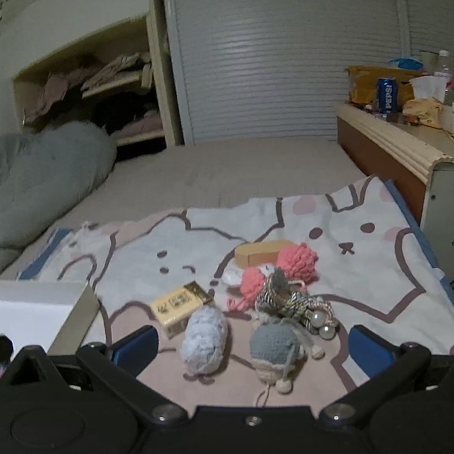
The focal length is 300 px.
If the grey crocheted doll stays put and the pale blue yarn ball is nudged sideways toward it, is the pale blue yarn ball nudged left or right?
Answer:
right
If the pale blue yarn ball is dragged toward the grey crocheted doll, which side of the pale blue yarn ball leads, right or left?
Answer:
right
